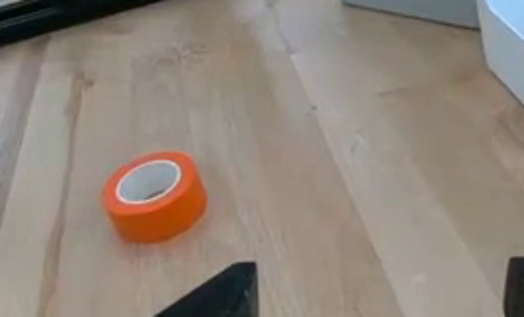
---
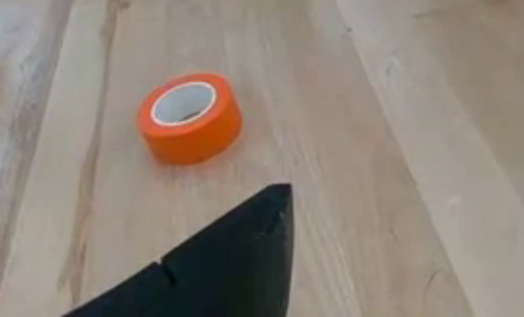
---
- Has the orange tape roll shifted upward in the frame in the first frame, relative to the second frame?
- No
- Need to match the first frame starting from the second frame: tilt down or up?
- Up
